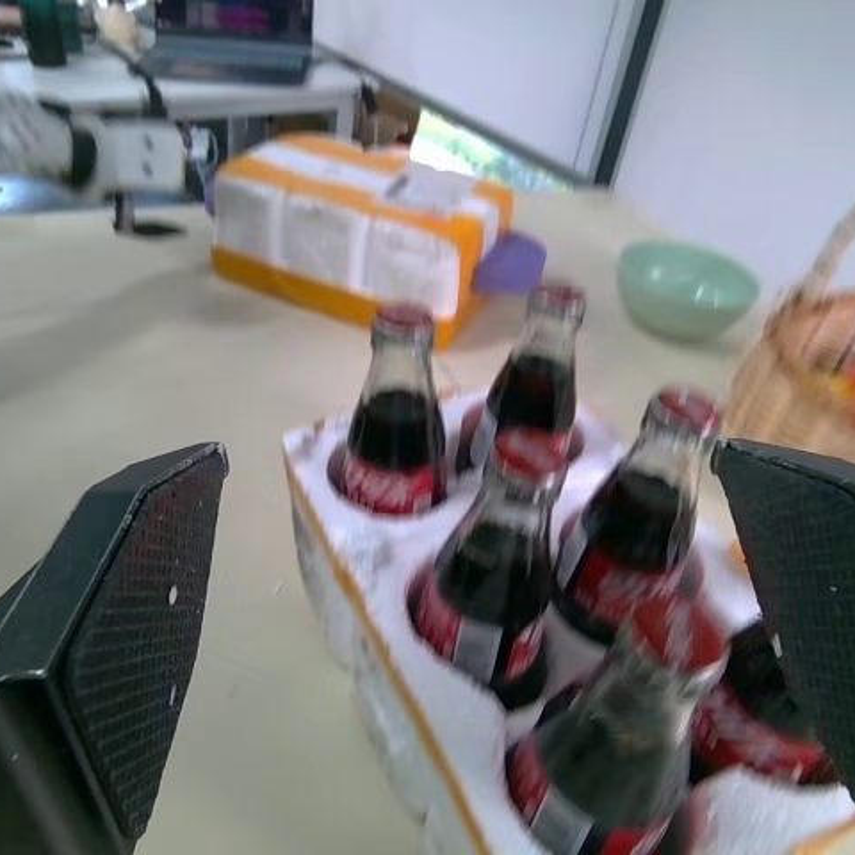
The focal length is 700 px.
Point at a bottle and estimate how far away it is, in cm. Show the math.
Position in the image: (579, 757)
Edge pixels: (578, 689), (687, 782)
Span in pixels = sqrt((687 - 578)^2 + (782 - 689)^2) = 143 px
Actual span: about 4.2 cm
Distance from the camera = focal length * actual span / span in pixels = 700 * 4.2 / 143 = 20.6 cm
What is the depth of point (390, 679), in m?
0.272
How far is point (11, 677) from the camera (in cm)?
5.5
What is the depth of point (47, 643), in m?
0.058
